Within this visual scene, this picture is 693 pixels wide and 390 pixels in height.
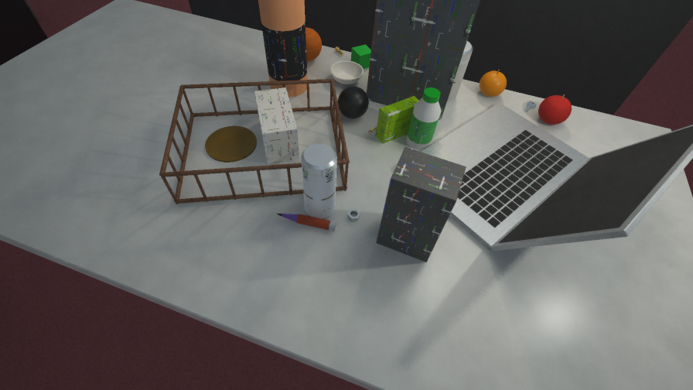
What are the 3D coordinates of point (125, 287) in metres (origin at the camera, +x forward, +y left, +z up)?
(0.531, 0.328, -0.137)

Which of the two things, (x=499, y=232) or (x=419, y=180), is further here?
(x=499, y=232)

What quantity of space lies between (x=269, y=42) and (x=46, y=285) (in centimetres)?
140.8

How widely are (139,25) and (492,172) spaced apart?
98.5 cm

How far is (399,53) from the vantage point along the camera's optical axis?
712mm

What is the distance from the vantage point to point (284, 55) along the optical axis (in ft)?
2.411

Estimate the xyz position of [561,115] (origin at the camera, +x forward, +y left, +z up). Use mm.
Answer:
(763, -460, 169)

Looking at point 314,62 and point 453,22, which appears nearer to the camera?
point 453,22

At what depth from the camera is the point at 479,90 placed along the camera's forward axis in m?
0.869

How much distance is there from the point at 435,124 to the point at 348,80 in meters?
0.252

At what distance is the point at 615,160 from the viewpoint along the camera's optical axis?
0.624m

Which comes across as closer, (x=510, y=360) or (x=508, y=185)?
(x=510, y=360)

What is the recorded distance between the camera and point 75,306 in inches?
53.82

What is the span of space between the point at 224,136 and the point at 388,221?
39.5cm

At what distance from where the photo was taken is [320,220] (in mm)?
596

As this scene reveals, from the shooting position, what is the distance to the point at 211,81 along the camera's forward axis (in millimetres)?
839

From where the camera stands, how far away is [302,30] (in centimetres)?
71.8
